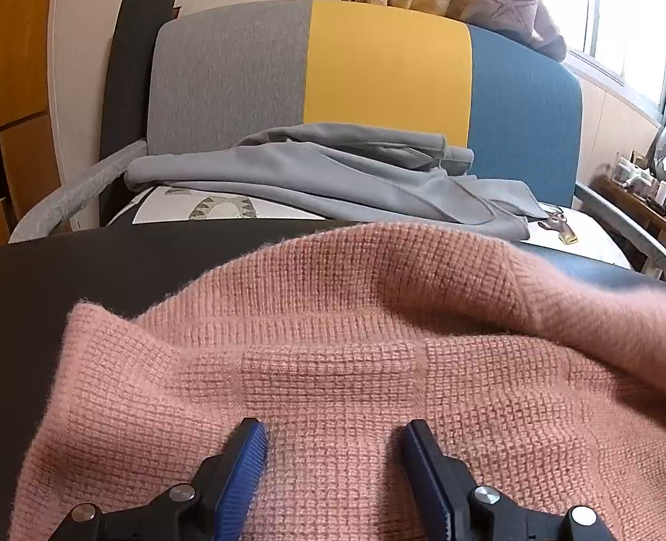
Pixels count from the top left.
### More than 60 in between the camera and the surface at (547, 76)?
no

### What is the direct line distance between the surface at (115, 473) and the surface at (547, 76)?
about 41.9 in

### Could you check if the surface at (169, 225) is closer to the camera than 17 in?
yes

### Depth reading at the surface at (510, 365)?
about 4.9 in

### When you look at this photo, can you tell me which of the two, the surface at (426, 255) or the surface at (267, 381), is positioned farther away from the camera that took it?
the surface at (426, 255)

